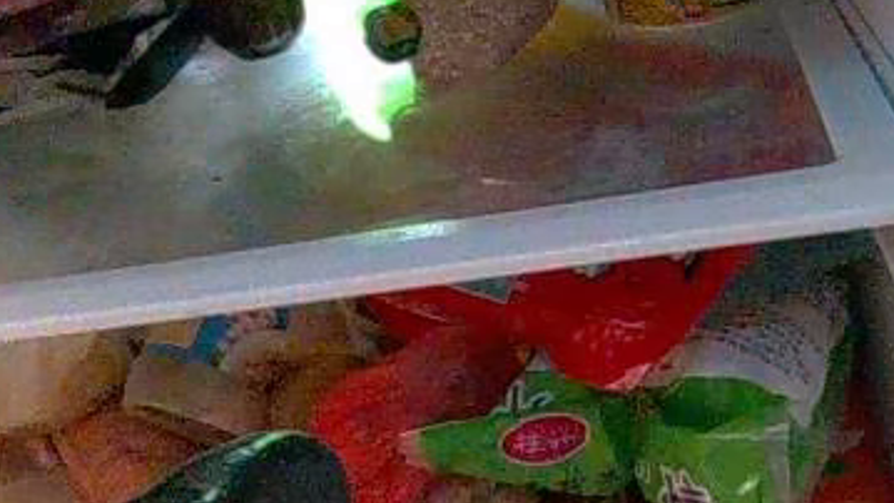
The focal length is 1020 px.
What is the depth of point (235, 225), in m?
0.433
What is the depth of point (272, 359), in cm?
52.0
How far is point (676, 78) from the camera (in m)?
0.464
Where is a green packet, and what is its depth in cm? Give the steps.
Position in the image: (556, 434)
Endpoints: (511, 484), (529, 366)
Apparent span = √((529 - 511)² + (484 - 366)²) = 119 px
Real span ≈ 5.6 cm
Distance from the camera = focal length × real span / apparent span = 1020 × 5.6 / 119 = 48.0 cm
